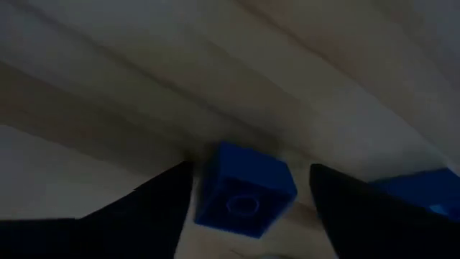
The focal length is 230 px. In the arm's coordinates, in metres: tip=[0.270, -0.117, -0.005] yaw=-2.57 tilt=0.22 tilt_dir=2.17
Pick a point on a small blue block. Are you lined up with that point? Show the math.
Small blue block: at (244, 188)
Spot straight below the gripper: (254, 171)
Gap right in the image ≈ -0.005 m
Gap up in the image ≈ 0.007 m (measured parallel to the ground, though from here the point appears below the landing spot)
Image right, in the arm's axes = (cos(yaw), sin(yaw)) = (cos(-2.57), sin(-2.57)) = (-0.841, -0.541)
Image up, in the arm's axes = (-sin(yaw), cos(yaw)) = (0.541, -0.841)
Move = gap right · image right + gap up · image up = -0.005 · (-0.841, -0.541) + 0.007 · (0.541, -0.841) = (0.008, -0.003) m
Target = tip + move = (0.270, -0.117) + (0.008, -0.003) = (0.278, -0.120) m
Length of the move = √(0.008² + (-0.003)²) = 0.009 m
Lined up (within 0.02 m)? 0.009 < 0.02, so yes
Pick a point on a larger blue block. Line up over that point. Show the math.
Larger blue block: at (424, 191)
Spot straight below the gripper: (254, 171)
Gap right in the image ≈ 0.082 m
Gap up in the image ≈ -0.010 m
Image right, in the arm's axes = (cos(yaw), sin(yaw)) = (cos(-2.57), sin(-2.57)) = (-0.841, -0.541)
Image up, in the arm's axes = (-sin(yaw), cos(yaw)) = (0.541, -0.841)
Move = gap right · image right + gap up · image up = 0.082 · (-0.841, -0.541) + (-0.010) · (0.541, -0.841) = (-0.074, -0.036) m
Target = tip + move = (0.270, -0.117) + (-0.074, -0.036) = (0.196, -0.153) m
Length of the move = √((-0.074)² + (-0.036)²) = 0.082 m
Lined up to begin with (within 0.02 m)? 0.082 ≥ 0.02, so no
